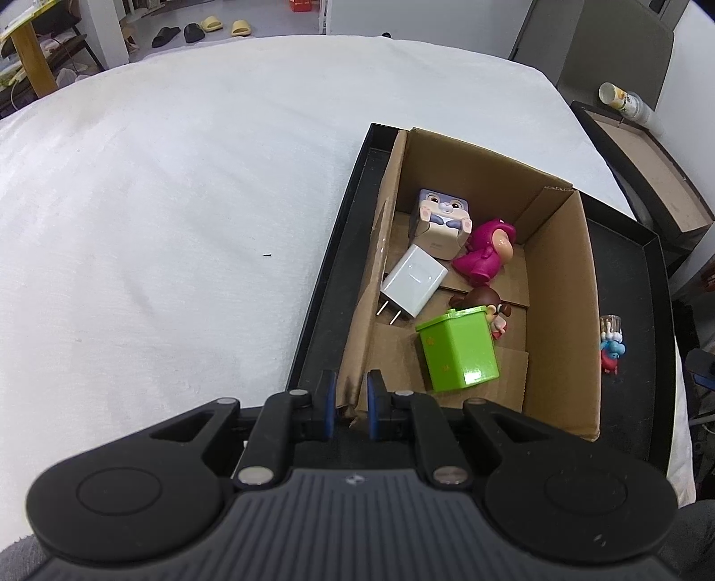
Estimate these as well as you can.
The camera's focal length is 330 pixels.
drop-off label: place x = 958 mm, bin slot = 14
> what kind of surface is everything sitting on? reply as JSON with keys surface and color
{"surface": "covered table", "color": "white"}
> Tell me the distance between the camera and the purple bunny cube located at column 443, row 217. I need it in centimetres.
24.8
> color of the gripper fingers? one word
Black
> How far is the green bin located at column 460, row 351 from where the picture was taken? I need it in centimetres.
20.0
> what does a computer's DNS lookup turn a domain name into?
An IP address
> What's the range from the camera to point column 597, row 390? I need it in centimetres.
15.6
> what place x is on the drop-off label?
958 mm
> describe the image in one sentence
A black gripper is in front of an open cardboard box holding a white charger, a green bin and some small toys, on a table with a white cover.
